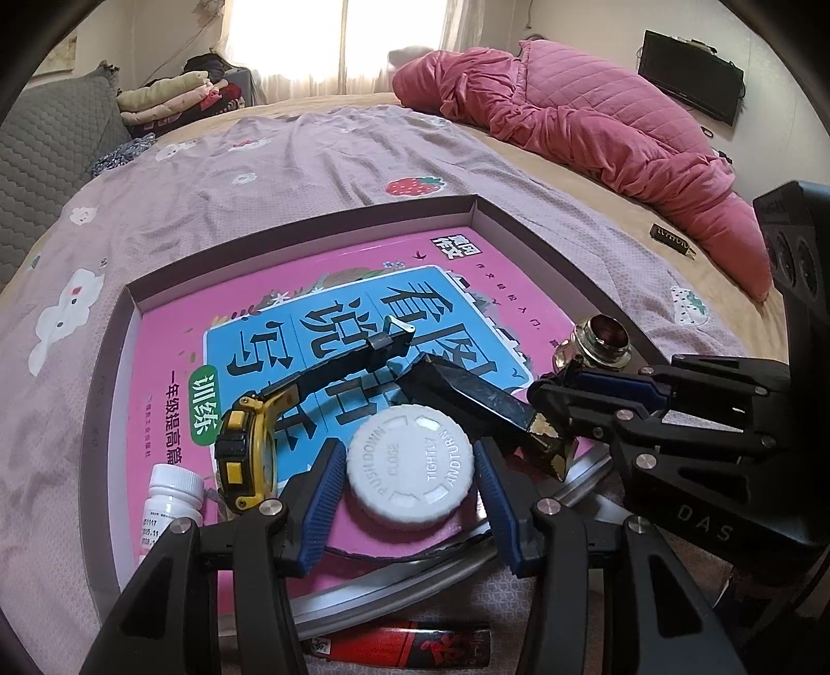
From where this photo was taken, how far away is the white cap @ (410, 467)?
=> Around 0.103 metres
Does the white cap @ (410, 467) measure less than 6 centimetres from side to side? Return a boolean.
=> True
